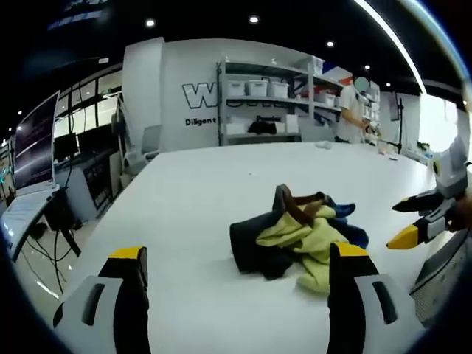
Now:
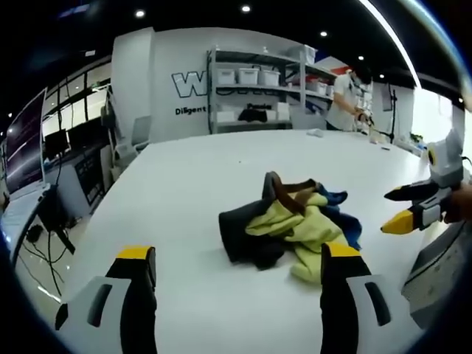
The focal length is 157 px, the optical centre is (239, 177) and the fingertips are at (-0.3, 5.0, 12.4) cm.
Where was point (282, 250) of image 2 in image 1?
[290, 261]
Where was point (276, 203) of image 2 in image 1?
[286, 215]
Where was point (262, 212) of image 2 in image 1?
[272, 223]
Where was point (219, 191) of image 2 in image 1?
[229, 202]
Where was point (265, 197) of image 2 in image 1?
[276, 209]
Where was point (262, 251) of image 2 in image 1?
[271, 261]
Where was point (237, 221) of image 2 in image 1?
[248, 232]
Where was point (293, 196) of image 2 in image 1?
[302, 208]
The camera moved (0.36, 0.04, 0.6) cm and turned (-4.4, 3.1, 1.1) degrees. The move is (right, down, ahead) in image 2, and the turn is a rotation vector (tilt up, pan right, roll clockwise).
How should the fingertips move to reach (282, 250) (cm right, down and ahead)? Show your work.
Same point in image 1: (290, 261)
Lens distortion: too large to triangulate
Estimated depth ≈ 19.8 cm
Right of the camera ≈ 6.0 cm
Down from the camera ≈ 10.3 cm
Offset = (right, down, depth) - fingertips = (6.0, 10.3, 19.8) - (-0.3, 5.0, 12.4) = (6.3, 5.3, 7.4) cm
Between the fingers? no
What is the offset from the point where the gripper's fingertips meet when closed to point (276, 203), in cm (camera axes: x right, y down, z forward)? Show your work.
Same point in image 1: (286, 215)
Lens distortion: small
Without the rotation = (286, 215) rotated by (4.4, -3.1, -1.1) degrees = (277, 201)
Disparity in y = 201 - 203 = -2 px, too small to triangulate
Estimated depth ≈ 23.7 cm
Right of the camera ≈ 5.8 cm
Down from the camera ≈ 4.1 cm
Offset = (right, down, depth) - fingertips = (5.8, 4.1, 23.7) - (-0.3, 5.0, 12.4) = (6.1, -0.9, 11.3) cm
Between the fingers? no
